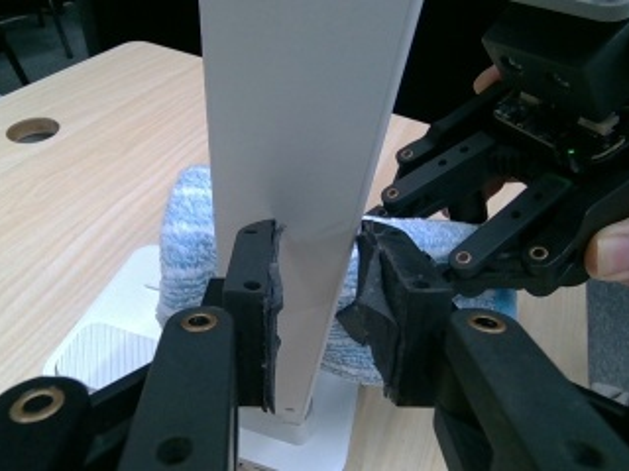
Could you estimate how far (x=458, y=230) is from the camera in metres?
0.168

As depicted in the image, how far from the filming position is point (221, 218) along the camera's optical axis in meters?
0.112

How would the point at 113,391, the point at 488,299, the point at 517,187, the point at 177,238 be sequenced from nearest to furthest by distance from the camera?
the point at 113,391
the point at 177,238
the point at 488,299
the point at 517,187

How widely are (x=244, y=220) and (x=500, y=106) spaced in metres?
0.116

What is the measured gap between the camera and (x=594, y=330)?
116.2 centimetres

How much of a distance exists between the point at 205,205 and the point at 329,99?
0.080 m

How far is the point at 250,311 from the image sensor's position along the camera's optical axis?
0.074 meters

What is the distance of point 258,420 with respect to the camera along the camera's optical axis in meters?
0.214

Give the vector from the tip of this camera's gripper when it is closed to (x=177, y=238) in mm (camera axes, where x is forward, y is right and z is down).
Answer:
(25, -46, -7)

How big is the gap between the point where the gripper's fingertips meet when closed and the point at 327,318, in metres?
0.033

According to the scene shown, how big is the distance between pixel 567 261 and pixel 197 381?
13.0 centimetres

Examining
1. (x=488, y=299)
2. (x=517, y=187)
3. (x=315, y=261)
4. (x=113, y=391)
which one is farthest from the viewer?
(x=517, y=187)

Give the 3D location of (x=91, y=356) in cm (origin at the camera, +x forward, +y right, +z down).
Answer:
(25.0, -13.6, 7.4)

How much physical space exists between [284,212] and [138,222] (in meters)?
0.269

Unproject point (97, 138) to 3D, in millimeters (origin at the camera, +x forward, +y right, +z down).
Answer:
(412, -218, -98)

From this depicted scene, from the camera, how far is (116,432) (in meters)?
0.062

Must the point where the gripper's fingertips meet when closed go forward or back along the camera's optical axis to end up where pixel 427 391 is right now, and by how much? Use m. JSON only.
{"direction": "back", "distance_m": 0.033}

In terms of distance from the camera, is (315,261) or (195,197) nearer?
(315,261)

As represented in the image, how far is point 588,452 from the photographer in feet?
0.161

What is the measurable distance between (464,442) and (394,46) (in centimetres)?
6.7

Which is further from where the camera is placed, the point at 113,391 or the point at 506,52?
the point at 506,52

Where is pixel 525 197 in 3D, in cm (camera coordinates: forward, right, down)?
(15.0, 7.1, -1.3)

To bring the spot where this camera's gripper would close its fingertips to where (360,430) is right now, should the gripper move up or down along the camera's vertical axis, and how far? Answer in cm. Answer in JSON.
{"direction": "down", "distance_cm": 10.2}

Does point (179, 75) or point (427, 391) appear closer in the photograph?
point (427, 391)

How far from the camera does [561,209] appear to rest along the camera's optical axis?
0.471 ft

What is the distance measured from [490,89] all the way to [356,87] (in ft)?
0.412

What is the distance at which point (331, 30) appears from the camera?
0.073 metres
